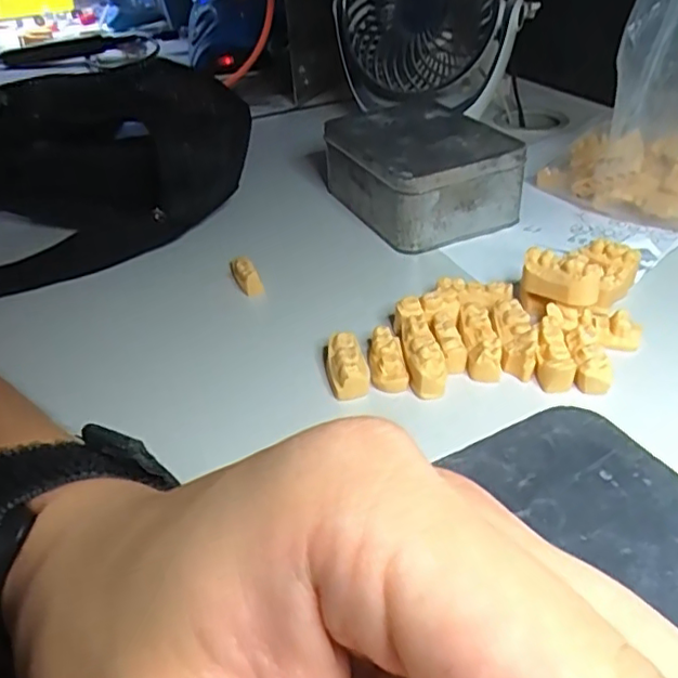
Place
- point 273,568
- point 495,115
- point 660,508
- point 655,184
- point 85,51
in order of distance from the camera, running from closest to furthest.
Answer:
point 273,568 < point 660,508 < point 655,184 < point 495,115 < point 85,51

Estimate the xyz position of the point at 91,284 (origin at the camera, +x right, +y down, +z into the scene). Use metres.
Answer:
(-0.155, -0.034, 0.393)

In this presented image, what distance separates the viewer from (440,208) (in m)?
0.378

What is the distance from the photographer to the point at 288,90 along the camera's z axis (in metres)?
0.627

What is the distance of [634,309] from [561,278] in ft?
0.191

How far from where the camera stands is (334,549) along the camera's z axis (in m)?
0.078

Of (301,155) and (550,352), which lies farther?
(301,155)

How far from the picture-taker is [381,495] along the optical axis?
0.079 metres

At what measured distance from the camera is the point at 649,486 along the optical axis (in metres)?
0.238

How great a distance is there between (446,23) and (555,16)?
127mm

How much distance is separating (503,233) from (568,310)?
0.110 metres

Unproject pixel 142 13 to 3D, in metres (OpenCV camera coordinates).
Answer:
(-0.264, -0.437, 0.845)

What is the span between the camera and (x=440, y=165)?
37.0 centimetres

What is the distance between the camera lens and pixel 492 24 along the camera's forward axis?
0.481m

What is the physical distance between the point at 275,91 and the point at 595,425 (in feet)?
1.683

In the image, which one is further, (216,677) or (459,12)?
(459,12)

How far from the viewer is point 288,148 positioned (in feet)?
1.698

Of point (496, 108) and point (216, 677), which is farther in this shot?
point (496, 108)

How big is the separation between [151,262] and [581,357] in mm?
270

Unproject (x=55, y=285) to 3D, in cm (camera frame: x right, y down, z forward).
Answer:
(-17.2, -3.3, 38.1)

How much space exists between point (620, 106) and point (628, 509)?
0.245 metres

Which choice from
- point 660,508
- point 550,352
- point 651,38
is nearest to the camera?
point 660,508

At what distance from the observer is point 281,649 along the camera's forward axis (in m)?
0.083
